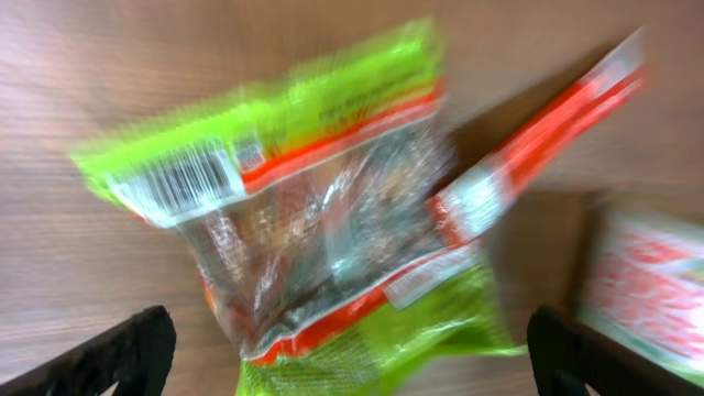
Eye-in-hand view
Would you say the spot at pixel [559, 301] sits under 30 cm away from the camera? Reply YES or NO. YES
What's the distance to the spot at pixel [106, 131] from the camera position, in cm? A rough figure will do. 13 cm
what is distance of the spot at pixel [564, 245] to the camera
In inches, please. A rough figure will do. 9 in
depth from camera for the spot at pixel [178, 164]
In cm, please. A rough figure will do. 12 cm
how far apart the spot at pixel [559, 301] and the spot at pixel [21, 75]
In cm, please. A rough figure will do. 29 cm
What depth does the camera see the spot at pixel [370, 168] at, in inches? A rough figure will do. 6 in
